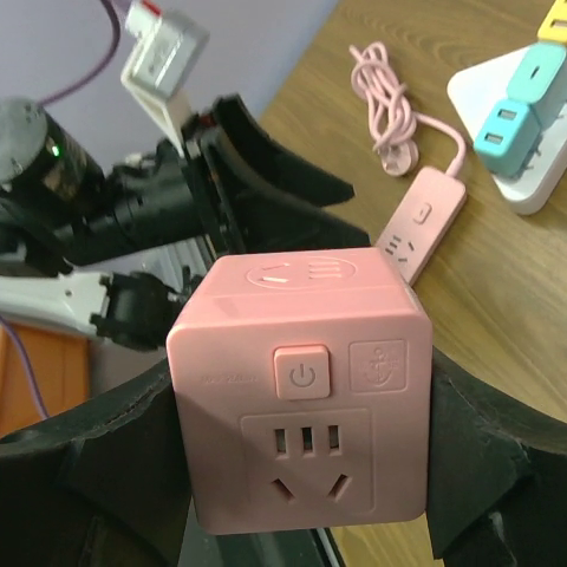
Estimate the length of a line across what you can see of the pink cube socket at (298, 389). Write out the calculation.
Real size ≈ 5.6 cm
Opposite edges: (176, 398), (429, 381)
Apparent size = √((429 − 176)² + (398 − 381)²) = 254 px
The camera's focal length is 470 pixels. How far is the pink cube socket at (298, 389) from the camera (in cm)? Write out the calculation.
Depth = focal length × real size / apparent size = 470 × 5.6 / 254 = 10.4 cm
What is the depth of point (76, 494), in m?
0.07
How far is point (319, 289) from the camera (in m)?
0.12
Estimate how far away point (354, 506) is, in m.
0.11
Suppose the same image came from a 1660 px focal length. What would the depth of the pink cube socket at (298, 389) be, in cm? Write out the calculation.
Depth = focal length × real size / apparent size = 1660 × 5.6 / 254 = 36.6 cm
